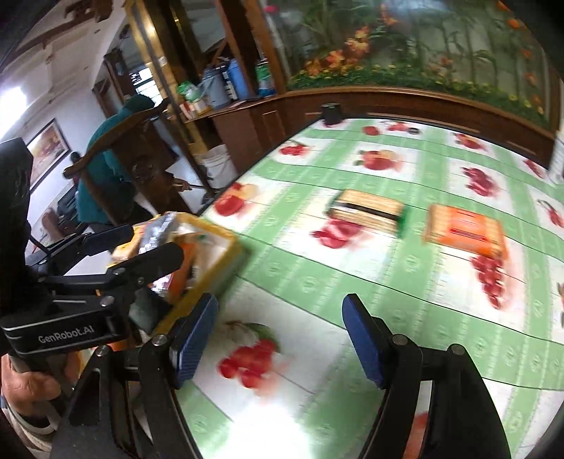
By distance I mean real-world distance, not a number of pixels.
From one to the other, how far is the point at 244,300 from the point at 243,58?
1.565 m

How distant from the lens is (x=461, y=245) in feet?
0.601

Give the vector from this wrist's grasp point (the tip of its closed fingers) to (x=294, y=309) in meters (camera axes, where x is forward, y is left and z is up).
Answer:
(0.084, -0.014, -0.036)

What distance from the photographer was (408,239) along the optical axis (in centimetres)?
22.7

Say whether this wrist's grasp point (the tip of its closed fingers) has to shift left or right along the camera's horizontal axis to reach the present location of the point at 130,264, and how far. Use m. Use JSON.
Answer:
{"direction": "left", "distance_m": 0.080}

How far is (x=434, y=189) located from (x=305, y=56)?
1.267 metres

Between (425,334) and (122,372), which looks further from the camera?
(425,334)

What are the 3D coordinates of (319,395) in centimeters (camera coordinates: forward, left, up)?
(14.7, -3.4, -13.3)

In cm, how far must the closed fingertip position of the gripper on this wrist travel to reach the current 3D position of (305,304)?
9.4

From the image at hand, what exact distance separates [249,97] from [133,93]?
2.573 metres

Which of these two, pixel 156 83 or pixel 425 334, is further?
pixel 156 83

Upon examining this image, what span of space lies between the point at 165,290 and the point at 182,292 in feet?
0.074

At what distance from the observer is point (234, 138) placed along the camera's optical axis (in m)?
1.509

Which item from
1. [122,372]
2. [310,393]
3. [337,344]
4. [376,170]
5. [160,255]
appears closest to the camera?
[122,372]

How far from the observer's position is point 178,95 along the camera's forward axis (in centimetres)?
150.3

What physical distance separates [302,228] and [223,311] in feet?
0.481

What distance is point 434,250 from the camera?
0.205m

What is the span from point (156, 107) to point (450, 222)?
2.825 feet

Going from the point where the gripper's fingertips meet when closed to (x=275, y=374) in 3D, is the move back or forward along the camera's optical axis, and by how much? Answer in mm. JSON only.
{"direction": "forward", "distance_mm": 41}

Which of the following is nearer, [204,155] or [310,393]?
[310,393]

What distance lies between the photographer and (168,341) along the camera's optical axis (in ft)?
0.242

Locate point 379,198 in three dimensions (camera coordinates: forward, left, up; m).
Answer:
(0.260, -0.130, 0.051)

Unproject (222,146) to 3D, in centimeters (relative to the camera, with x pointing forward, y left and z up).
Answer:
(183.9, 52.6, 85.1)

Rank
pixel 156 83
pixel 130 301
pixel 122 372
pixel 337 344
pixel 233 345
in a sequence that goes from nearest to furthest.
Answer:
pixel 122 372
pixel 130 301
pixel 337 344
pixel 233 345
pixel 156 83

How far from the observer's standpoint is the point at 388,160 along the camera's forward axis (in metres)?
0.348

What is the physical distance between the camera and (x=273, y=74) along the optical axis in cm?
110.7

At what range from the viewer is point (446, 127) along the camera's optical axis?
0.378m
